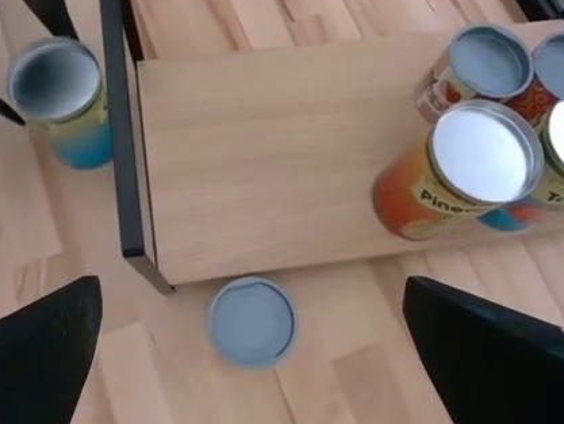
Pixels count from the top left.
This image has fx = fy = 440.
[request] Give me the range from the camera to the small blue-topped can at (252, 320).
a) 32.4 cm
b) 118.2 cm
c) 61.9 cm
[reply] a
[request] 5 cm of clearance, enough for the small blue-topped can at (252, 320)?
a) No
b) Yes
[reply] a
